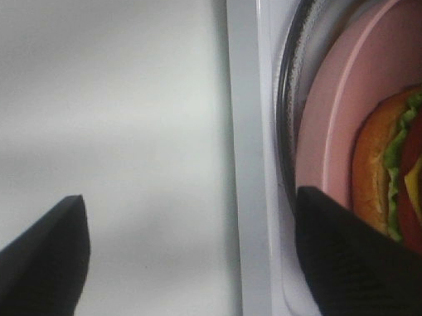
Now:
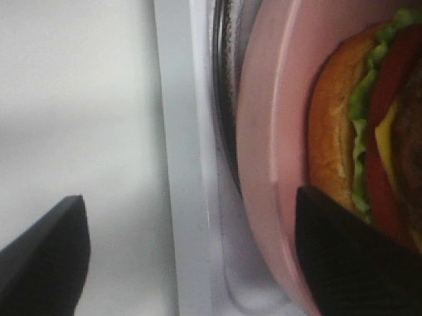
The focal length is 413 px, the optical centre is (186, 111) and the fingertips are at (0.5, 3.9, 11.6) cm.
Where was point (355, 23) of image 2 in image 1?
[393, 85]
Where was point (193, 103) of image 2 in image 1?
[260, 149]
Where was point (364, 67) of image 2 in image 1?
[397, 127]
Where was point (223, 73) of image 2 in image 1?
[284, 127]
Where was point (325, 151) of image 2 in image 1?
[365, 191]
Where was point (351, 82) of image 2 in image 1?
[387, 138]
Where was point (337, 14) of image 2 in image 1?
[378, 79]
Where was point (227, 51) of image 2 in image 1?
[288, 111]
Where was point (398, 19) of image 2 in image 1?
out of view
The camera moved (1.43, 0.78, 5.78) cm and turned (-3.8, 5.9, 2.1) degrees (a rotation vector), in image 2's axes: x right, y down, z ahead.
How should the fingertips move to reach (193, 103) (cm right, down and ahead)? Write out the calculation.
In image 1: (260, 149)
Lens distortion: small
With the camera's turn undone = (260, 149) rotated by (3.8, -5.9, -2.1) degrees = (217, 119)
Disparity in x = 217 - 193 = 24 px
Pixels from centre = 217 - 186 = 31 px
Depth = (focal length × move right - pixels from centre × move ahead) / disparity = (413 × 1.43 - 31 × 5.78) / 24 = (590.59 - 179.18) / 24 = 411.41 / 24 = 17.1 cm
Right of the camera = (x - centre x) × depth / focal length = (193 - 186) × 17.1 / 413 = 0.3 cm
Down from the camera = (y - centre y) × depth / focal length = (103 - 111) × 17.1 / 413 = -0.3 cm
From the fingertips = (right, down, depth) - fingertips = (0.3, -0.3, 17.1) - (0.5, 3.9, 11.6) = (-0.2, -4.2, 5.5) cm
Is that point where the fingertips would close? no
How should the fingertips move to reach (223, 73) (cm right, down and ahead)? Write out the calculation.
In image 1: (284, 127)
Lens distortion: small
With the camera's turn undone = (284, 127) rotated by (3.8, -5.9, -2.1) degrees = (240, 97)
Disparity in y = 97 - 73 = 24 px
Pixels from centre = 97 - 111 = -14 px
Depth = (focal length × move down - pixels from centre × move ahead) / disparity = (413 × 0.78 - (-14) × 5.78) / 24 = (322.14 - (-80.92)) / 24 = 403.06 / 24 = 16.8 cm
Right of the camera = (x - centre x) × depth / focal length = (223 - 186) × 16.8 / 413 = 1.5 cm
Down from the camera = (y - centre y) × depth / focal length = (73 - 111) × 16.8 / 413 = -1.5 cm
From the fingertips = (right, down, depth) - fingertips = (1.5, -1.5, 16.8) - (0.5, 3.9, 11.6) = (1.0, -5.4, 5.2) cm
Is that point where the fingertips would close? no
